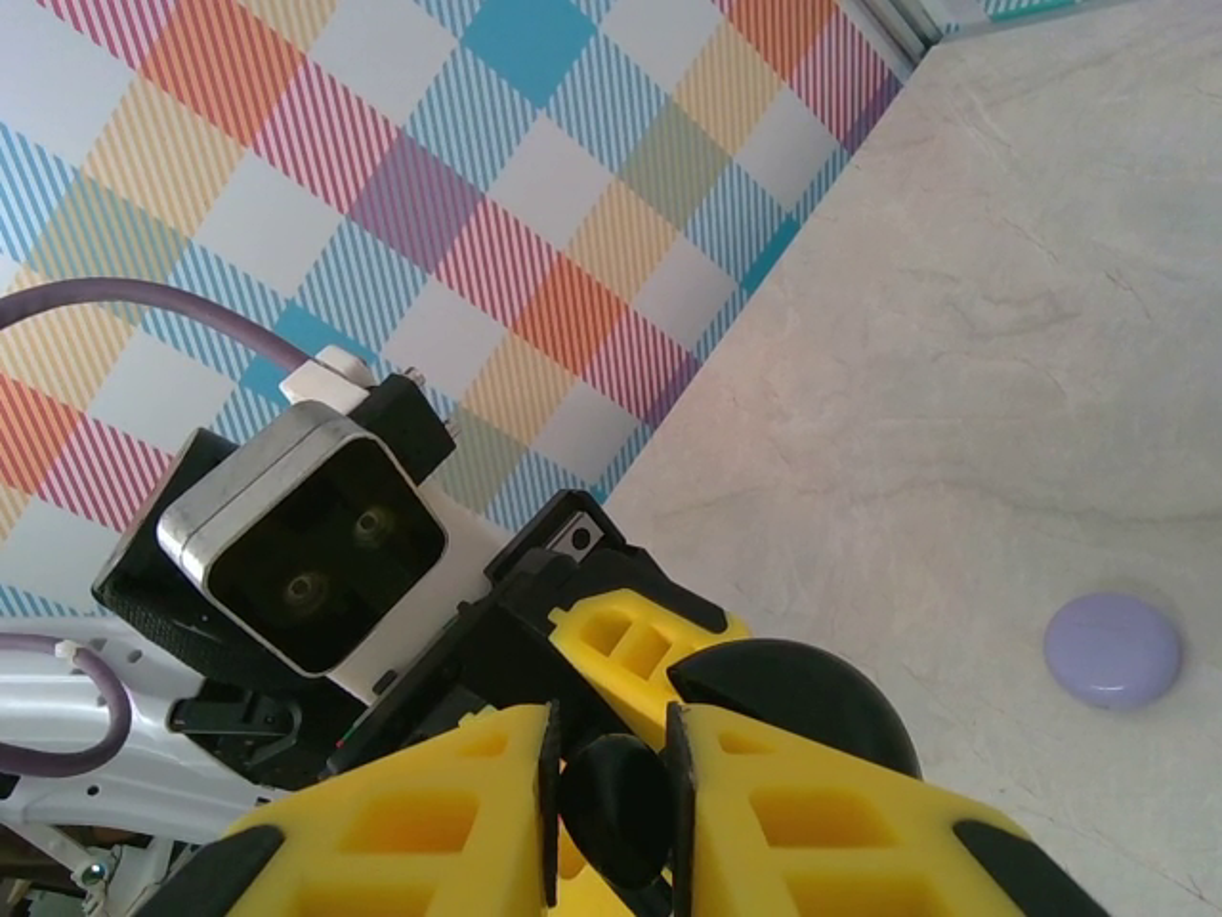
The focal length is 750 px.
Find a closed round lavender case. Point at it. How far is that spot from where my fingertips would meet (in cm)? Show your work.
Where the fingertips would meet: at (614, 744), depth ≈ 9.3 cm
Closed round lavender case: at (1116, 650), depth ≈ 30.8 cm
Forward = object depth - fingertip depth = 30.8 - 9.3 = 21.5 cm
Right of the fingertips ≈ 21.2 cm
Down from the fingertips ≈ 4.3 cm
Straight-line distance = sqrt(forward^2 + right^2 + down^2) = sqrt(21.5^2 + 21.2^2 + 4.3^2) = 30.5 cm
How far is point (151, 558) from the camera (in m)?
0.209
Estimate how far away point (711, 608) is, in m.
0.153
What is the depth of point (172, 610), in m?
0.211
